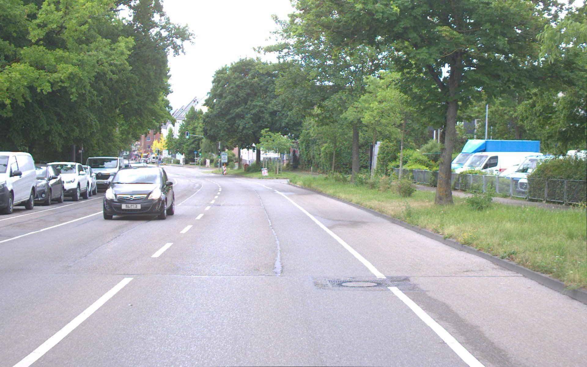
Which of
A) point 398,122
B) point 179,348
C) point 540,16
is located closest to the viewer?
point 179,348

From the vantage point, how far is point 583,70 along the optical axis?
30041 millimetres

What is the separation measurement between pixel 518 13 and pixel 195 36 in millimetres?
47156

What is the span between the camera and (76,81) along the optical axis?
48.6 meters

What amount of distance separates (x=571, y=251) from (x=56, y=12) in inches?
1504

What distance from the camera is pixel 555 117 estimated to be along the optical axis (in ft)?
124

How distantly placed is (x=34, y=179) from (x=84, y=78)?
53.4 ft

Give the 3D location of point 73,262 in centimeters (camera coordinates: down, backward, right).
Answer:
(125, -1604, -334)

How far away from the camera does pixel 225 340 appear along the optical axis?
9.15 m

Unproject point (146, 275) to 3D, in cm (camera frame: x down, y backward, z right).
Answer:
(130, -1443, -199)

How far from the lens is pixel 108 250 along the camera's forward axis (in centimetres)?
1833

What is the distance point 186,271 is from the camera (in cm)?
1480

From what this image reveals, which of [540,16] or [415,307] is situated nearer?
[415,307]

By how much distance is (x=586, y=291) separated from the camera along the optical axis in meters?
12.0

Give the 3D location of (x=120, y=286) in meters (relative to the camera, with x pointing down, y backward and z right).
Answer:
(1.32, -13.09, -2.13)

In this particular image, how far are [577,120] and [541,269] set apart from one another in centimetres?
2235

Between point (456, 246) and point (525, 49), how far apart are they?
10171mm

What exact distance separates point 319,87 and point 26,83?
1707 cm

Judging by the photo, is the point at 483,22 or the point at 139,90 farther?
the point at 139,90

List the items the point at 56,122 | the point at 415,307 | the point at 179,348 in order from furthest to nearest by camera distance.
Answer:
the point at 56,122 → the point at 415,307 → the point at 179,348

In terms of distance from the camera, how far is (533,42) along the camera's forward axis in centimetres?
2815

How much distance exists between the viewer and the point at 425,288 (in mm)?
13166

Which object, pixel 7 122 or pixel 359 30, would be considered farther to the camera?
pixel 7 122
